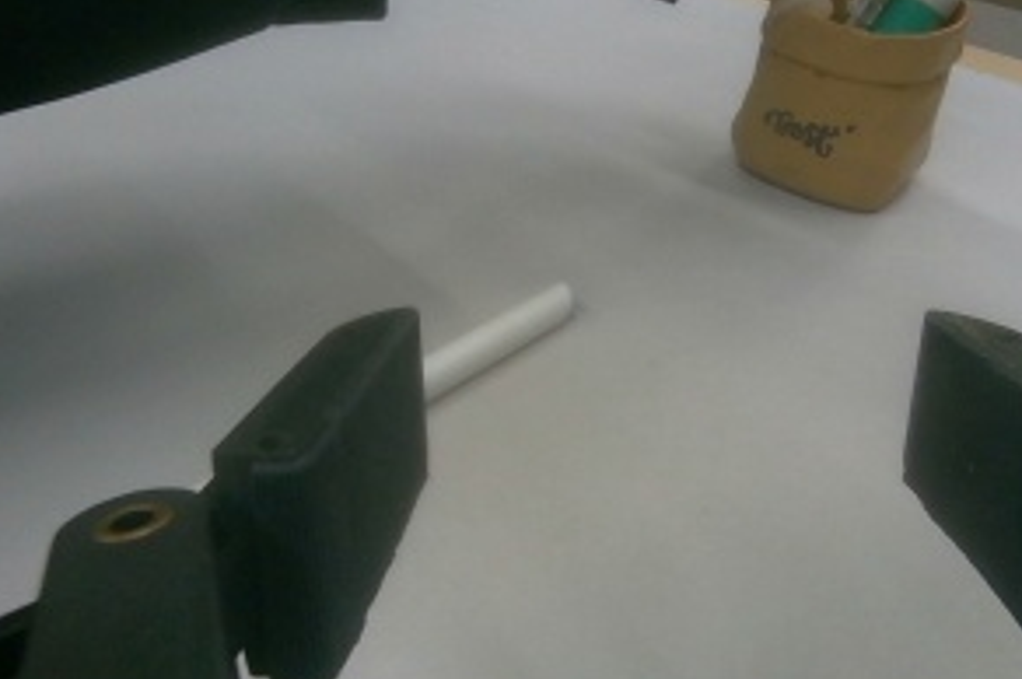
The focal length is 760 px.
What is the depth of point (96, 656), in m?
0.048
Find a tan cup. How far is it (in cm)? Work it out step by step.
Pixel: (831, 124)
Edges: (761, 61), (931, 115)
Span in the image = √((931 - 761)² + (115 - 61)²) = 178 px
Physical span ≈ 7.0 cm
Depth = focal length · physical span / span in the image = 760 · 7.0 / 178 = 29.9 cm
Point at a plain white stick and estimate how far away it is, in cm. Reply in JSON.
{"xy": [467, 358], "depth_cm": 23.9}
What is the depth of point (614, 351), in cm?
25.5
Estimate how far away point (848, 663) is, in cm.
17.4
